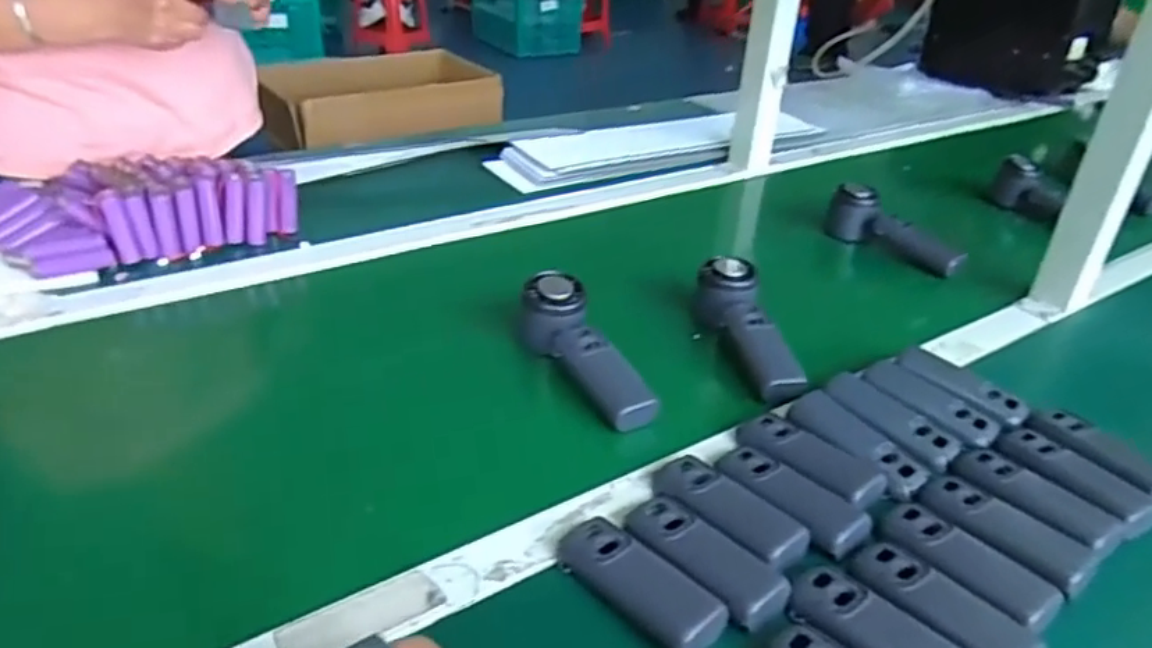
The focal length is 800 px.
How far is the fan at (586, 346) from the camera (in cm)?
64.8
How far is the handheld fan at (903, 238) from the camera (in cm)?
90.2
